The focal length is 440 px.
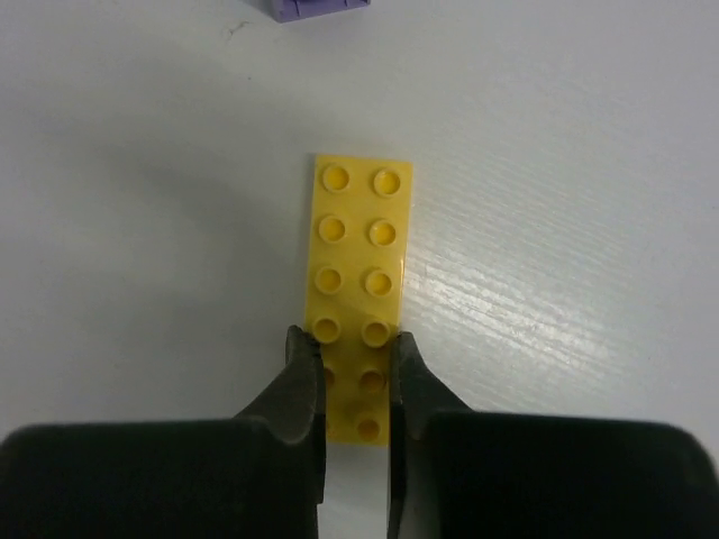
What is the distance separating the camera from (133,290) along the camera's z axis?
149 mm

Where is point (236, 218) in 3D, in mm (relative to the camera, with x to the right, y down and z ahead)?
(-43, -18, 148)

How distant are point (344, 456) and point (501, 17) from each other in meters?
0.160

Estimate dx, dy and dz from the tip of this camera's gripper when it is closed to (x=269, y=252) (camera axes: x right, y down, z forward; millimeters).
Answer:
(-30, -30, 1)

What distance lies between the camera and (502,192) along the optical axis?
151 millimetres

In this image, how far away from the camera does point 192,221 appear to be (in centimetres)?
14.8

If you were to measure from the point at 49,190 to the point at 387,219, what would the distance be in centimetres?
11.2

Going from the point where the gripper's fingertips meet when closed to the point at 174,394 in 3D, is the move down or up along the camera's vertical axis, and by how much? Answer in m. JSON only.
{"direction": "down", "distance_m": 0.019}

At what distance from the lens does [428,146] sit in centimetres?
14.9

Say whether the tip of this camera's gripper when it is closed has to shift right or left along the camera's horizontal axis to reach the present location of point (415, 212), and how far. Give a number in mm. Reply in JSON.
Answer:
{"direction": "right", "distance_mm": 19}

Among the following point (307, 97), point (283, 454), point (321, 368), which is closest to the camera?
point (283, 454)

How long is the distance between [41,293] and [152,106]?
0.074m

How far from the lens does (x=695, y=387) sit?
160 millimetres

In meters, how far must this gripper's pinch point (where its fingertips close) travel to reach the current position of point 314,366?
0.038

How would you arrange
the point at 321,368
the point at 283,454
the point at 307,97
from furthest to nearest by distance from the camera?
1. the point at 307,97
2. the point at 321,368
3. the point at 283,454

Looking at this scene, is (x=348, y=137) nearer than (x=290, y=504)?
No

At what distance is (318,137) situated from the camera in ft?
0.483

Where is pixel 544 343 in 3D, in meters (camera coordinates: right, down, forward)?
(0.064, 0.025, 0.156)

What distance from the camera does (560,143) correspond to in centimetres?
15.1

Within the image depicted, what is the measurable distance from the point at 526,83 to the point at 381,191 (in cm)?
6.4

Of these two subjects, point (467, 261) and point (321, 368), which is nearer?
point (321, 368)

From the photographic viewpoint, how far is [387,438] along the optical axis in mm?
144

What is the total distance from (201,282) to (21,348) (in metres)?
0.066

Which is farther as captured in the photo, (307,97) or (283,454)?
(307,97)

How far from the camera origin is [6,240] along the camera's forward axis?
14.6cm

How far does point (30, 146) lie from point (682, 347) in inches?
9.28

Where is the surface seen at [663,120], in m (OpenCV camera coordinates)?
(0.103, -0.053, 0.151)
